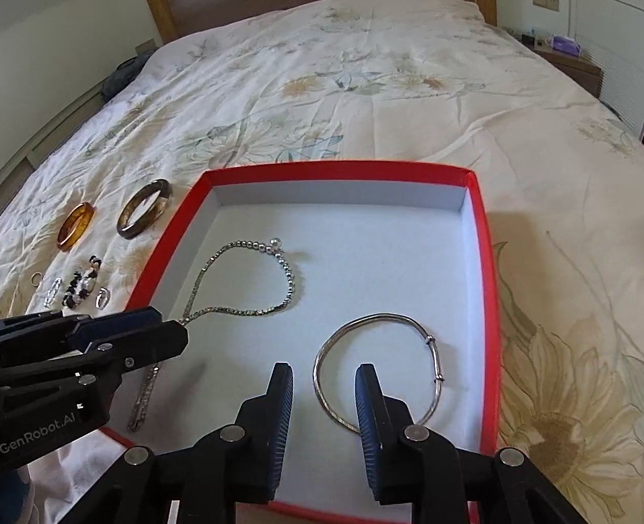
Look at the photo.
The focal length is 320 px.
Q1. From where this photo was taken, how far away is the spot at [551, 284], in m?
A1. 0.162

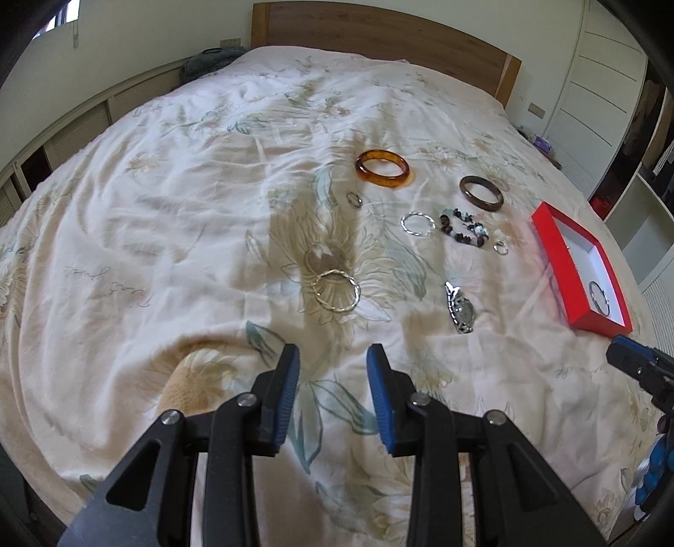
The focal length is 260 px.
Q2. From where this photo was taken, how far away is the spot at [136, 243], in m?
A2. 0.195

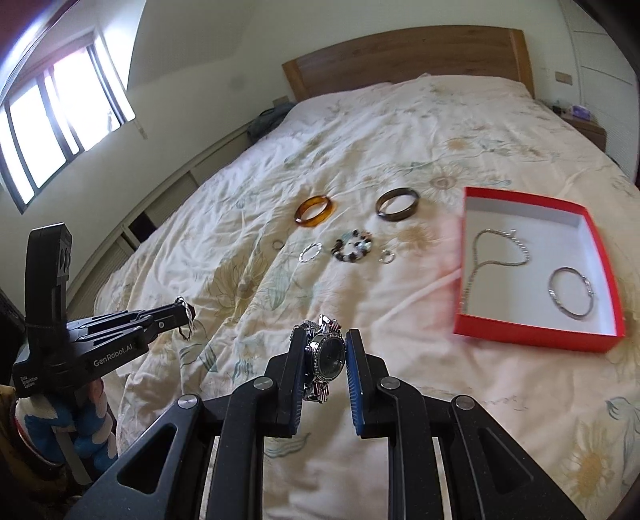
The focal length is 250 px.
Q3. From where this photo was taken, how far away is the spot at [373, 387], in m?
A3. 0.076

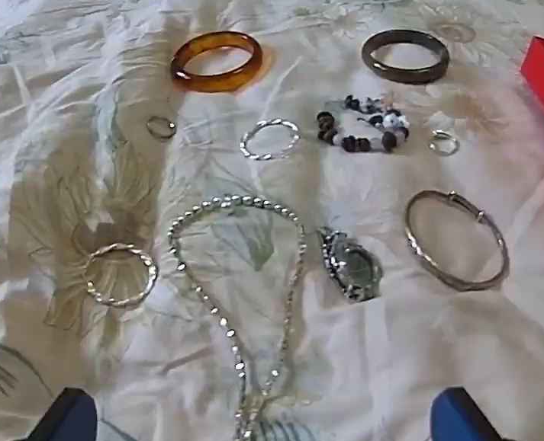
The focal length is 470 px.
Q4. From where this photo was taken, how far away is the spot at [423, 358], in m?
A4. 0.186

